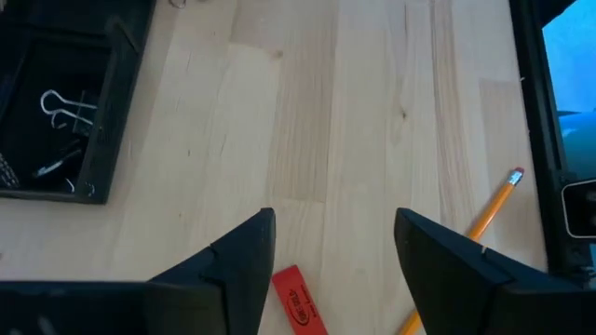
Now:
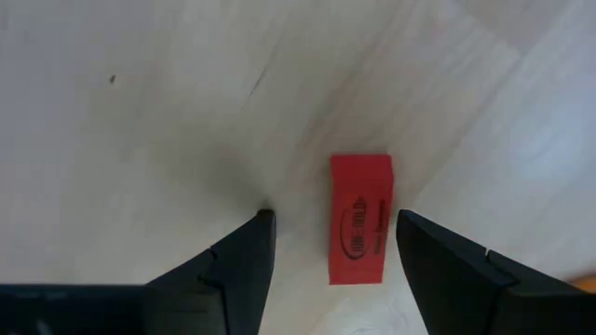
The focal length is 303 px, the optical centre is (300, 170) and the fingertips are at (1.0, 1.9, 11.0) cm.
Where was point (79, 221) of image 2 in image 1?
out of view
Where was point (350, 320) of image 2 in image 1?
out of view
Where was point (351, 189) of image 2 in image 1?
[284, 286]
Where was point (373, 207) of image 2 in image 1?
[300, 291]
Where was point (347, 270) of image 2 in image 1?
[303, 331]
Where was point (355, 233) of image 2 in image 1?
[297, 309]
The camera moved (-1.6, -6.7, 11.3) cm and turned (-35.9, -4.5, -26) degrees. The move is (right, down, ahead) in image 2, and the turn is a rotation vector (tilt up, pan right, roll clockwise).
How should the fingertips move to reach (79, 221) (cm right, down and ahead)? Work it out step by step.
In image 1: out of view, so can't triangulate
Estimated depth ~ 10.4 cm
Right of the camera = (x - centre x) * depth / focal length = (79 - 300) * 10.4 / 303 = -7.6 cm
Down from the camera = (y - centre y) * depth / focal length = (221 - 170) * 10.4 / 303 = 1.8 cm
From the fingertips = (right, down, depth) - fingertips = (-7.6, 1.8, 10.4) - (1.0, 1.9, 11.0) = (-8.6, -0.1, -0.6) cm
Between the fingers? no
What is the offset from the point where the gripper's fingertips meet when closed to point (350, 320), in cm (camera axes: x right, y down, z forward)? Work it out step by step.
In image 1: out of view, so can't triangulate
Estimated depth ~ 13.1 cm
Right of the camera = (x - centre x) * depth / focal length = (350 - 300) * 13.1 / 303 = 2.2 cm
Down from the camera = (y - centre y) * depth / focal length = (320 - 170) * 13.1 / 303 = 6.5 cm
From the fingertips = (right, down, depth) - fingertips = (2.2, 6.5, 13.1) - (1.0, 1.9, 11.0) = (1.2, 4.6, 2.1) cm
Between the fingers? no
